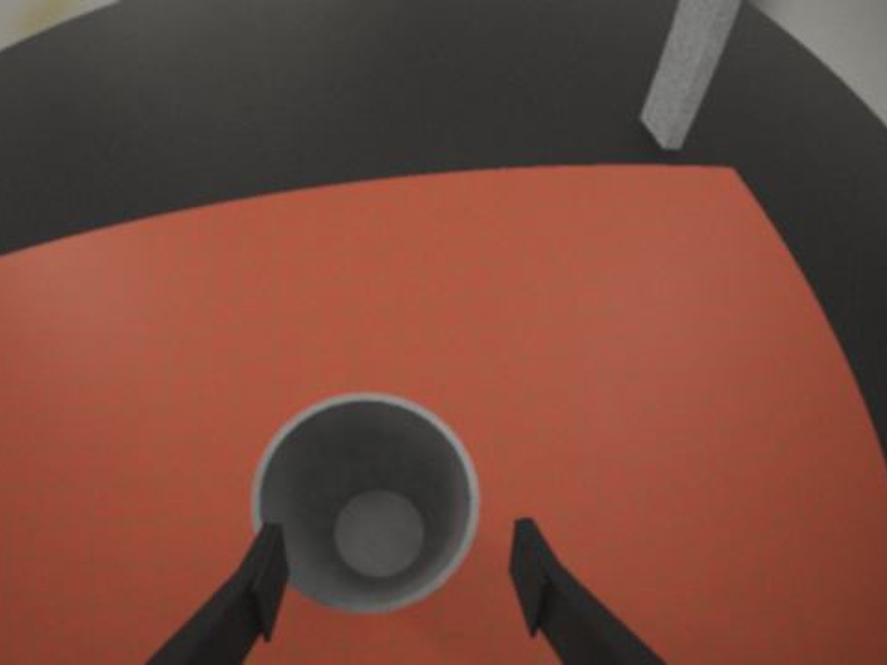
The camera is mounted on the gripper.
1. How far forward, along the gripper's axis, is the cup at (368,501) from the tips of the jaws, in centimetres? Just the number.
11.6
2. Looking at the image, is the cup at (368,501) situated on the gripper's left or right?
left
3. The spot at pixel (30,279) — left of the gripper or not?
Yes.
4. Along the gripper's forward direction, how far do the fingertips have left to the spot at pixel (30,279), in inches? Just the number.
9.6
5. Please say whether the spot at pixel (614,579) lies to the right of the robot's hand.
Yes.
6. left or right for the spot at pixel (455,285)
right
